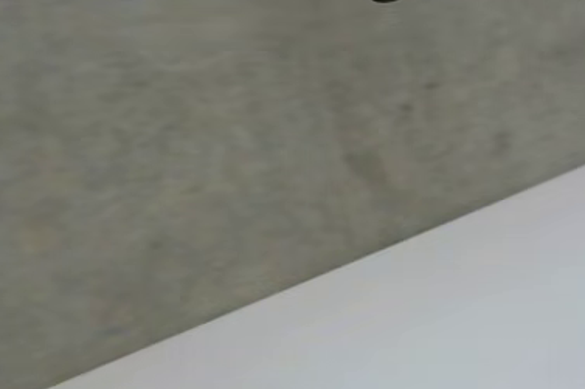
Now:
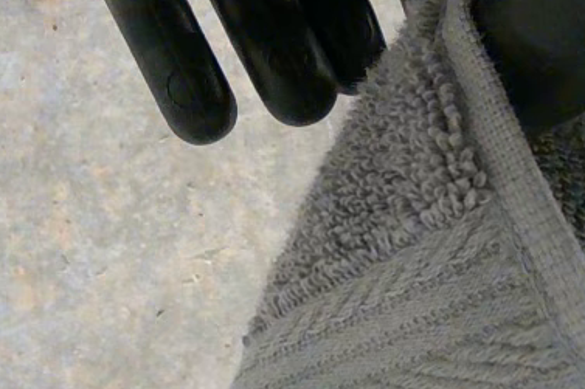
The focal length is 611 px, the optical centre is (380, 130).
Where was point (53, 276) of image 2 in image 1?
[54, 221]
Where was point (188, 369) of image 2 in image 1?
[187, 291]
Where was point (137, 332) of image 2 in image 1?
[137, 263]
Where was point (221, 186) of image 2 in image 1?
[198, 127]
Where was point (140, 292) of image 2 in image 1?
[135, 228]
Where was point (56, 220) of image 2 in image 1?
[50, 170]
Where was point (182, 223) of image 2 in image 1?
[165, 164]
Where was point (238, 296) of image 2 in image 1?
[225, 225]
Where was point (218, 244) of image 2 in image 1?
[200, 180]
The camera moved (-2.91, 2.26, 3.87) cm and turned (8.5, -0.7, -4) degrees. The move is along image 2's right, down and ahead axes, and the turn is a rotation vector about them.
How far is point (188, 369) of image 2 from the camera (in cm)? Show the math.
In image 1: (187, 291)
Lens distortion: small
With the camera's turn undone = (187, 291) rotated by (-8.5, 0.7, 4) degrees = (171, 377)
Disparity in x = 171 - 188 = -17 px
Pixels from centre = 171 - 380 = -209 px
Depth = (focal length * move right - pixels from centre * move ahead) / disparity = (611 * (-2.91) - (-209) * 3.87) / (-17) = (-1778.01 - (-808.83)) / (-17) = -969.18 / (-17) = 57.0 cm
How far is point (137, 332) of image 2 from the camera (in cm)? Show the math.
In image 1: (137, 263)
Lens distortion: small
With the camera's turn undone = (137, 263) rotated by (-8.5, 0.7, 4) degrees = (123, 343)
Disparity in x = 123 - 137 = -14 px
Pixels from centre = 123 - 380 = -257 px
Depth = (focal length * move right - pixels from centre * move ahead) / disparity = (611 * (-2.91) - (-257) * 3.87) / (-14) = (-1778.01 - (-994.59)) / (-14) = -783.42 / (-14) = 56.0 cm
